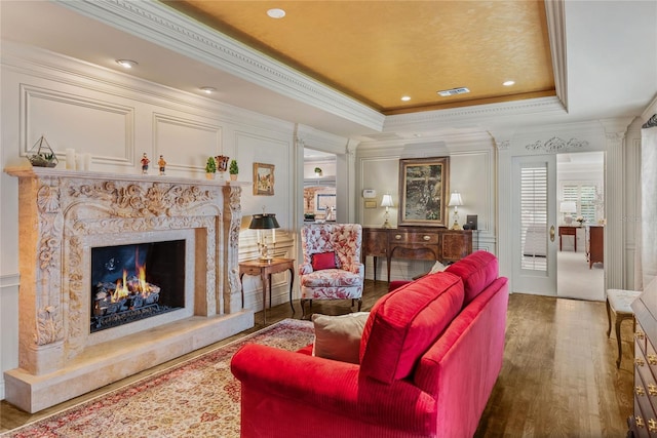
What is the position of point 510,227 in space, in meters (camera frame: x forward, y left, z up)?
(6.02, -2.74, -0.12)

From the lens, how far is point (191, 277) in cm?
411

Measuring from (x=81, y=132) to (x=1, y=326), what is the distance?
1.53 m

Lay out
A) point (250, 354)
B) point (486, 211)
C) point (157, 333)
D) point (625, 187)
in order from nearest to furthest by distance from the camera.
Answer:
point (250, 354) → point (157, 333) → point (625, 187) → point (486, 211)

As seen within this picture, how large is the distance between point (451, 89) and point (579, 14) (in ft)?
8.16

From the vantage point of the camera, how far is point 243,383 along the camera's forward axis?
5.97 feet

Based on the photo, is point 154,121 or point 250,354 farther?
point 154,121

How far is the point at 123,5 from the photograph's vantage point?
253 centimetres

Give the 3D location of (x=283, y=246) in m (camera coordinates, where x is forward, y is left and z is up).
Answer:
(5.50, 0.61, -0.38)

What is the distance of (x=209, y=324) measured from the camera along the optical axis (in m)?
3.83

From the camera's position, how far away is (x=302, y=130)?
222 inches

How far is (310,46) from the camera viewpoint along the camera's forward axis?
11.7ft

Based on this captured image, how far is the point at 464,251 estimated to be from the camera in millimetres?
5898

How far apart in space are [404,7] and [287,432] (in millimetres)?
2767

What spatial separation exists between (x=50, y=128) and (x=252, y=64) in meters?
1.68

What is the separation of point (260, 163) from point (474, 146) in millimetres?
3433

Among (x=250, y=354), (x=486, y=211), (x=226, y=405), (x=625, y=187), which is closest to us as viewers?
(x=250, y=354)

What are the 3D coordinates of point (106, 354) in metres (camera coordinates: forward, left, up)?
(3.06, 1.70, -1.04)

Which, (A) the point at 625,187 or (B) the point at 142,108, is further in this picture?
(A) the point at 625,187

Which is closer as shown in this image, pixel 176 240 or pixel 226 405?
pixel 226 405

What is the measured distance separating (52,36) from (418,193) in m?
5.29

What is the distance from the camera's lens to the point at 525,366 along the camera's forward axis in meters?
3.28

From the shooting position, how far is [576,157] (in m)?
9.64
